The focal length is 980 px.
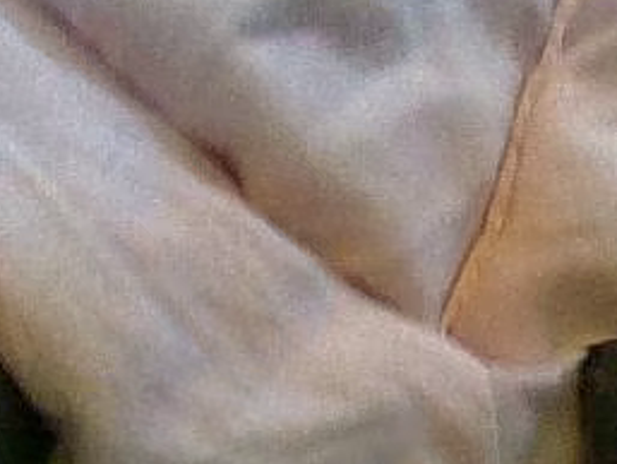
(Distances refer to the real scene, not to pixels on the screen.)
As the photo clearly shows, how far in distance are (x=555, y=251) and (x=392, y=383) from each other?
2.6 cm

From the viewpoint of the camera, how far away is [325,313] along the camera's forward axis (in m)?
0.093

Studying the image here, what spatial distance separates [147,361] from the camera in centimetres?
8.0

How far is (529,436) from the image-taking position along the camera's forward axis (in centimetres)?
10.1

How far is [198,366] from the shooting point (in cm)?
8.3

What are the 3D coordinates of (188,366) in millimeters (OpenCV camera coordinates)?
(-11, 12, 82)

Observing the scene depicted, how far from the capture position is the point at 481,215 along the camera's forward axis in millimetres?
107

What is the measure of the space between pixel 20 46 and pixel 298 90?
0.081 ft

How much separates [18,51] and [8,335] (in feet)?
0.081

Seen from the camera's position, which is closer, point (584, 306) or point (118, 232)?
point (118, 232)

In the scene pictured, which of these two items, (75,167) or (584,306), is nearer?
(75,167)

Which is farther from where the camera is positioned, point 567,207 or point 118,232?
point 567,207

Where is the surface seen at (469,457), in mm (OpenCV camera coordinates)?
(16, 23, 95)

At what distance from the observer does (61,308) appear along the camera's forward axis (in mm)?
79

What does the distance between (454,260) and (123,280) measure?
1.55 inches

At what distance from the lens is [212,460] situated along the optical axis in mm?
83

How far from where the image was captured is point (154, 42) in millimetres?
84

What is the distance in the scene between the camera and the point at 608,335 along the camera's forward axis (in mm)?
105

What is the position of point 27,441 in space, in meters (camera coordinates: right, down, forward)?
(-0.026, 0.019, 0.086)

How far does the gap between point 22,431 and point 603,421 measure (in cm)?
5.8

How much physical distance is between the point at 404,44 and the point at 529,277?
0.029 metres
